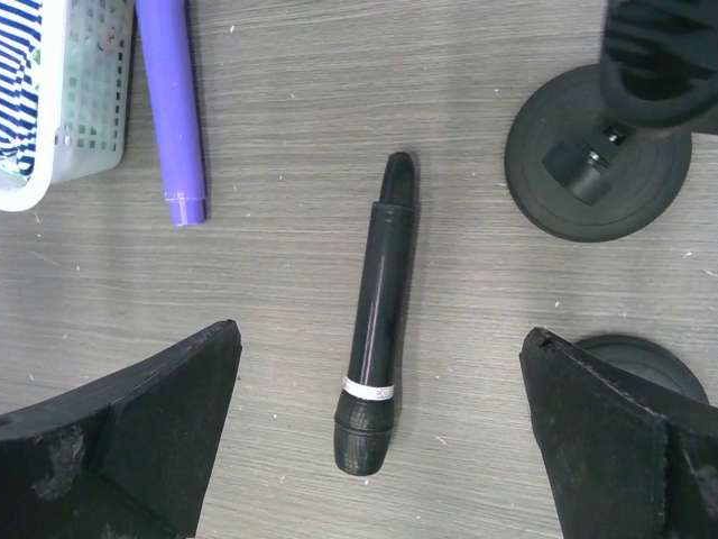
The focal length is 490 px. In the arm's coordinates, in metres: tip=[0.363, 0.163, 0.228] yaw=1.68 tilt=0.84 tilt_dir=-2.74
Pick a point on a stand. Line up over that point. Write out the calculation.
Stand: at (696, 58)
Spot straight below the gripper: (470, 277)
Gap right in the picture ≈ 0.073 m
Gap up in the picture ≈ 0.062 m
Picture right, in the arm's axes = (cos(yaw), sin(yaw)) = (cos(1.68), sin(1.68)) = (-0.109, 0.994)
Picture up, in the arm's axes = (-sin(yaw), cos(yaw)) = (-0.994, -0.109)
Move = gap right × picture right + gap up × picture up = 0.073 × (-0.109, 0.994) + 0.062 × (-0.994, -0.109) = (-0.070, 0.066) m
Goal = tip + move = (0.363, 0.163) + (-0.070, 0.066) = (0.293, 0.229) m
Distance to move = √((-0.070)² + 0.066²) = 0.096 m
Already lined up (within 0.02 m)? 0.096 ≥ 0.02, so no
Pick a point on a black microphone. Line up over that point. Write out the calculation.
Black microphone: at (365, 403)
Spot straight below the gripper: (470, 277)
Gap right in the picture ≈ -0.068 m
Gap up in the picture ≈ -0.090 m
Picture right, in the arm's axes = (cos(yaw), sin(yaw)) = (cos(1.68), sin(1.68)) = (-0.109, 0.994)
Picture up, in the arm's axes = (-sin(yaw), cos(yaw)) = (-0.994, -0.109)
Move = gap right × picture right + gap up × picture up = -0.068 × (-0.109, 0.994) + (-0.090) × (-0.994, -0.109) = (0.097, -0.058) m
Goal = tip + move = (0.363, 0.163) + (0.097, -0.058) = (0.460, 0.105) m
Distance to move = √(0.097² + (-0.058)²) = 0.113 m
Already lined up (within 0.02 m)? 0.113 ≥ 0.02, so no
